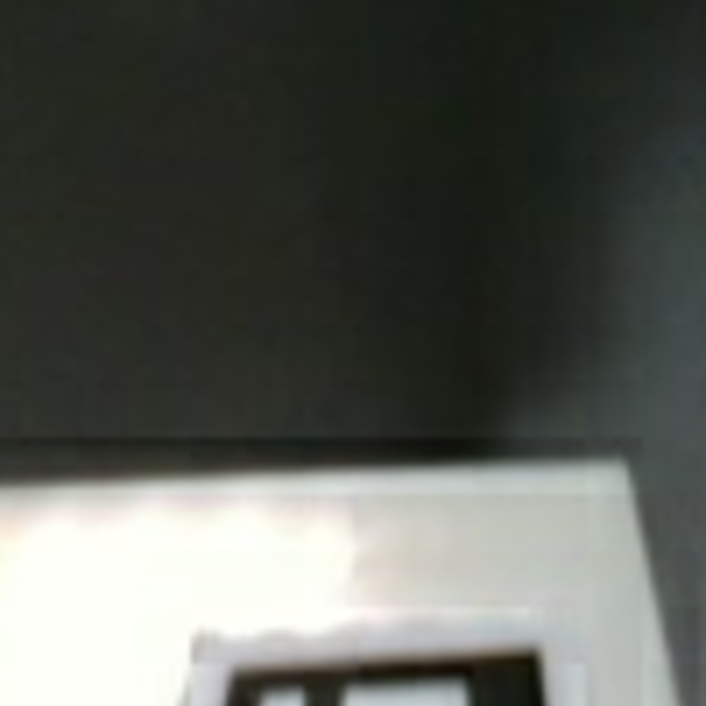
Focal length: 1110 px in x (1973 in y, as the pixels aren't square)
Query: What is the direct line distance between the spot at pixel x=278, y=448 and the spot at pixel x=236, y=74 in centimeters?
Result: 2.1
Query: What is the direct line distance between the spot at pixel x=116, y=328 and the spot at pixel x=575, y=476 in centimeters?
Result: 4.4
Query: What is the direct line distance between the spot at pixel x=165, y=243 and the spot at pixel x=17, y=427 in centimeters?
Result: 1.7
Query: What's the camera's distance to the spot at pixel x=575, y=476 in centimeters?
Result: 10.6
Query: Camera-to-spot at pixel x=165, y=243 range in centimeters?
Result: 10.6
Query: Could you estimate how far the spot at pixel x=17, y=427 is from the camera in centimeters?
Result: 11.0
